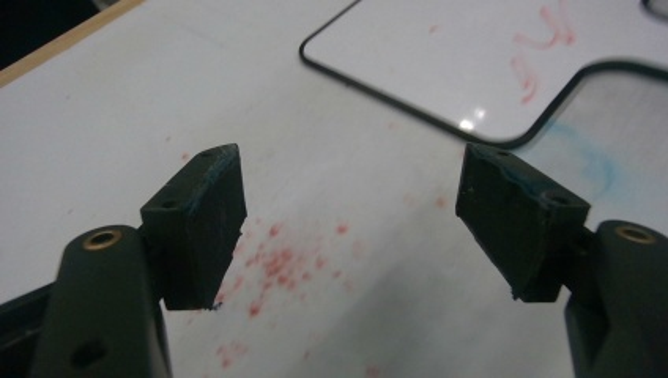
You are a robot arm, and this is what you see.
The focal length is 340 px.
### Find the distance between the spot at pixel column 95, row 197 and the spot at pixel column 153, row 133. (Unit: m) No need to be exact.
approx. 0.05 meters

### Distance from camera to the spot at pixel column 142, row 151 minus distance to the spot at pixel column 429, row 114: what is it? (Unit: m) No need to be exact.
approx. 0.04 meters

### What's the depth of the spot at pixel column 211, row 353 in this frame? (Unit: m) No need to be exact.
approx. 0.14 meters

### Which is farther from the spot the photo was taken from, the spot at pixel column 224, row 347 or the spot at pixel column 153, row 133?
the spot at pixel column 153, row 133

